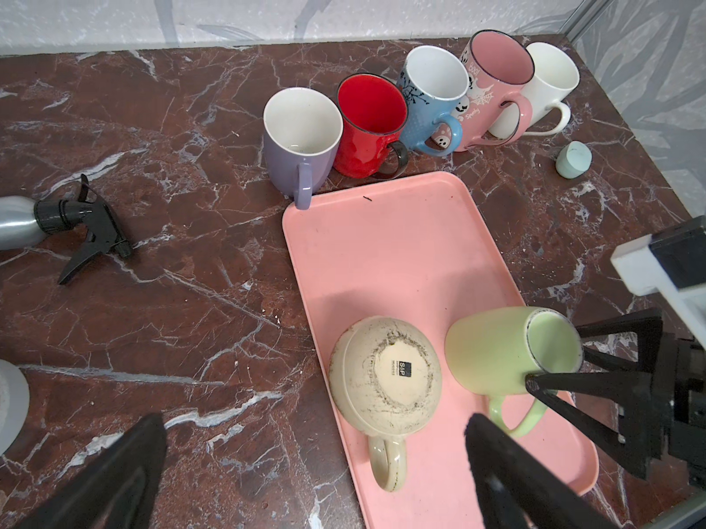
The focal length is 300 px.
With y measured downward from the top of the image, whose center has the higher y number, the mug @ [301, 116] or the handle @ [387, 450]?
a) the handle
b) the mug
a
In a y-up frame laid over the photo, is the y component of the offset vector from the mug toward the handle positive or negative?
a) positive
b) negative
b
